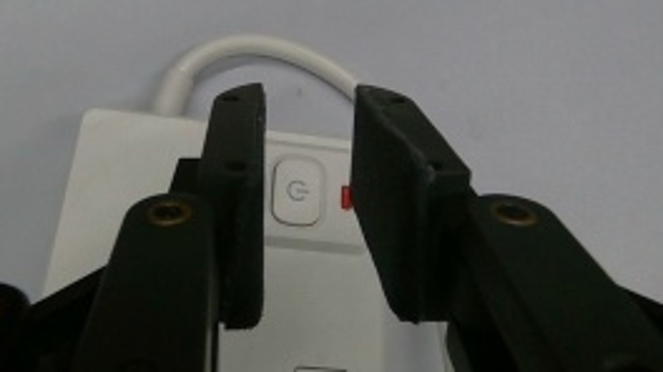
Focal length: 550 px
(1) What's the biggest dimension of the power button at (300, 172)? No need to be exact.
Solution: 0.02 m
